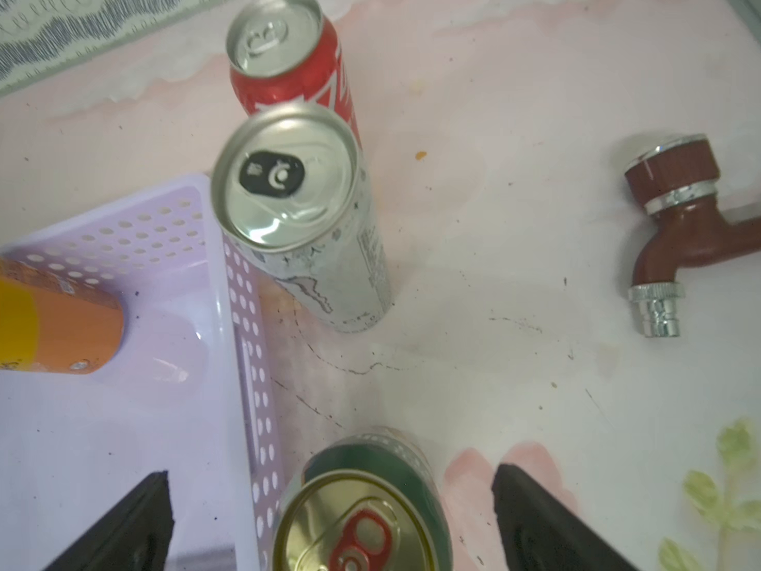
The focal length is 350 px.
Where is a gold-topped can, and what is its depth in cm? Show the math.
Location: (363, 545)
Edges: (281, 517), (444, 517)
Apparent size = 444 - 281 = 163 px
Physical size ≈ 5.6 cm
Depth = focal length * physical size / apparent size = 350 * 5.6 / 163 = 12.0 cm
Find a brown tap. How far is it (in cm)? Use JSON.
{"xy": [673, 175], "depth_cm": 19.6}
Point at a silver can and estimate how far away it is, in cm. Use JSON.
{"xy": [291, 196], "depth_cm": 11.8}
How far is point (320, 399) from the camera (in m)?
0.240
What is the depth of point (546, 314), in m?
0.222
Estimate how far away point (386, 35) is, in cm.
31.2
